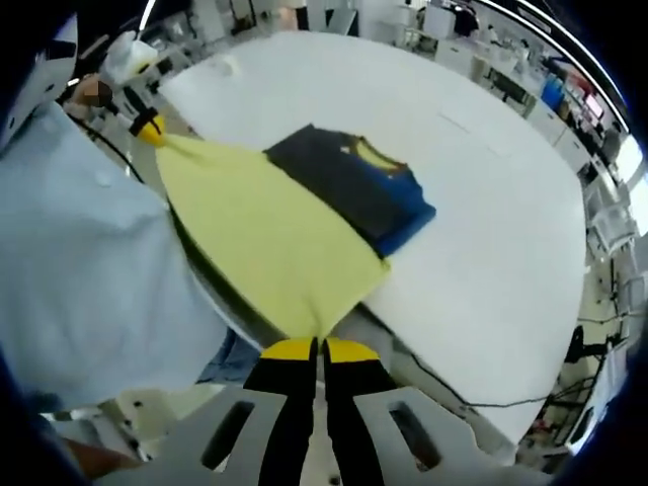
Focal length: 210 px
Query: What is the depth value of point <384, 158>? Roughly is fine.
Result: Approximately 41 centimeters.
Query: Point <292, 84> vs point <479, 229>: is the first one nearer the camera?
Result: no
Query: Checking: how far is point <201, 90> from my camera right now? Roughly is fine.
Result: Its depth is about 68 centimeters.
Query: How far is point <214, 352> from me, looking through this camera? Roughly is fine.
Result: About 18 centimeters from the camera.
